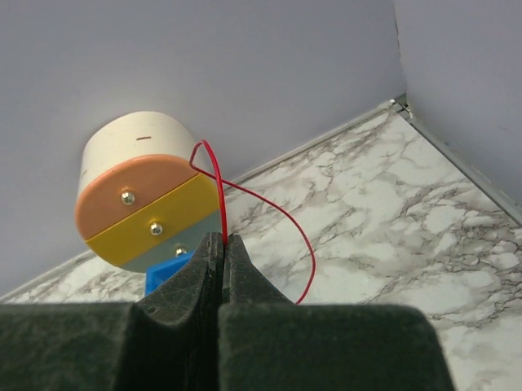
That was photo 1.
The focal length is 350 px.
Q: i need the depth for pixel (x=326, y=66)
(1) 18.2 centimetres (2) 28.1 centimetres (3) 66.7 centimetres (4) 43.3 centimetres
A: 3
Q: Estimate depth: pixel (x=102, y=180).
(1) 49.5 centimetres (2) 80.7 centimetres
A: 1
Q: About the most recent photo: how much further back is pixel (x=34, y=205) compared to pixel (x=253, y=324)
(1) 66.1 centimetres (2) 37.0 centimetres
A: 1
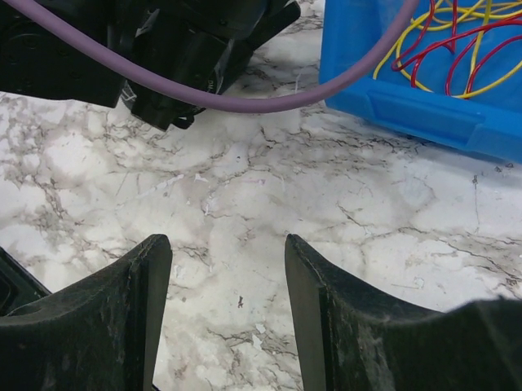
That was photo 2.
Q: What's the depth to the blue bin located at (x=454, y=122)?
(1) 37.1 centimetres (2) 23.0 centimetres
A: 2
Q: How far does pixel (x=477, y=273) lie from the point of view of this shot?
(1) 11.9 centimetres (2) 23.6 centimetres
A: 2
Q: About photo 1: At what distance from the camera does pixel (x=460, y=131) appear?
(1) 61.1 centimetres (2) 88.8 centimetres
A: 1
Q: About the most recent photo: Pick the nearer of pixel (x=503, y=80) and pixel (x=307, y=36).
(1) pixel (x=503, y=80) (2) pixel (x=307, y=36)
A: 1
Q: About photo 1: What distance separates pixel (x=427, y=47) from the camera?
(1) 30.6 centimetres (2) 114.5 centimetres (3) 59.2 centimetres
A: 3
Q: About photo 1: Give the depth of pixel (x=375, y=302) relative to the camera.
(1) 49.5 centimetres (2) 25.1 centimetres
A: 1
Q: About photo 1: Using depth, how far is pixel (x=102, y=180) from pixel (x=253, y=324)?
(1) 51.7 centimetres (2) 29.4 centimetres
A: 1
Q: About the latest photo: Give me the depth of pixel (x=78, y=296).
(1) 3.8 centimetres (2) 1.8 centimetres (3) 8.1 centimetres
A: 3
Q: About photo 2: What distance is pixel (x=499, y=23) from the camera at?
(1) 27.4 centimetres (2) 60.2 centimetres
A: 1
